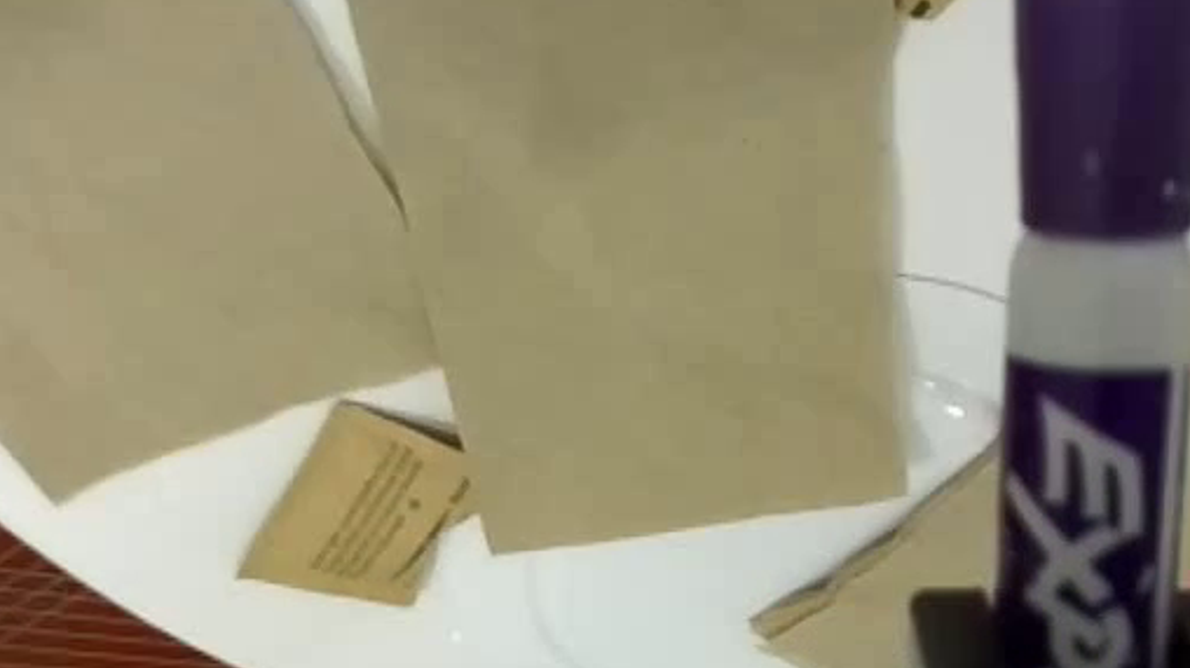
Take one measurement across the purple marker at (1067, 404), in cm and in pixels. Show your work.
Actual size: about 1.5 cm
Edges: (1005, 400), (1183, 414)
Size in the image = sqrt((1183 - 1005)^2 + (414 - 400)^2) = 179 px
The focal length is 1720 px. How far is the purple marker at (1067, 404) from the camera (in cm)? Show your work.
Depth = focal length * actual size / size in the image = 1720 * 1.5 / 179 = 14.4 cm
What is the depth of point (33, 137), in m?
0.340
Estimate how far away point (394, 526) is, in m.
0.440
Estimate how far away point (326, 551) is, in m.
0.444
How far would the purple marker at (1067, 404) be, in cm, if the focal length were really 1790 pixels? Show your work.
Depth = focal length * actual size / size in the image = 1790 * 1.5 / 179 = 15.0 cm
